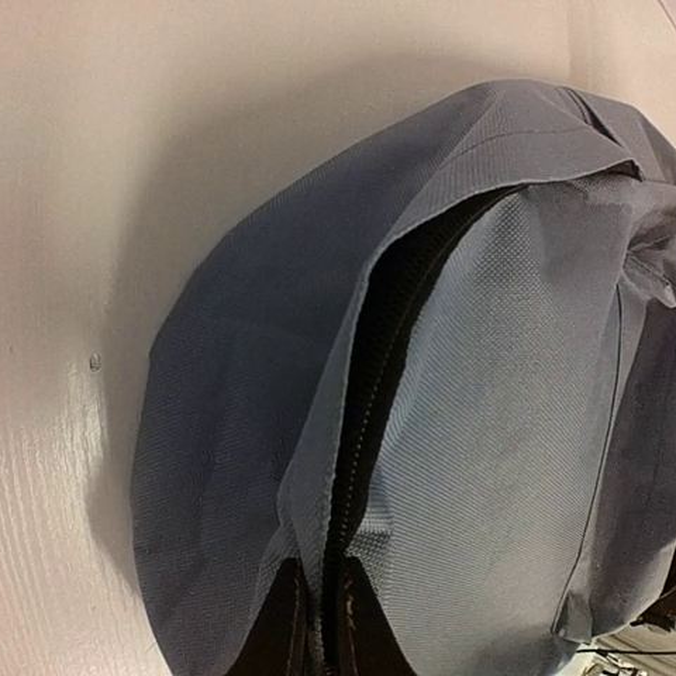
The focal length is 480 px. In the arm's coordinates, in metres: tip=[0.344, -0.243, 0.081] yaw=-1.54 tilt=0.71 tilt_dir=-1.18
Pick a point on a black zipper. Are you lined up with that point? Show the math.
Black zipper: pixel (373, 366)
Going straight down, the gripper lands at: (223, 484)
Offset right in the image ≈ 0.006 m
Offset up in the image ≈ 0.046 m
Image right, in the arm's axes = (cos(yaw), sin(yaw)) = (cos(-1.54), sin(-1.54)) = (0.031, -1.000)
Image up, in the arm's axes = (-sin(yaw), cos(yaw)) = (1.000, 0.031)
Move = offset right × image right + offset up × image up = 0.006 × (0.031, -1.000) + 0.046 × (1.000, 0.031) = (0.046, -0.005) m
Target = tip + move = (0.344, -0.243) + (0.046, -0.005) = (0.390, -0.248) m
Distance to move = √(0.046² + (-0.005)²) = 0.046 m
Lined up (within 0.02 m)? 0.046 ≥ 0.02, so no
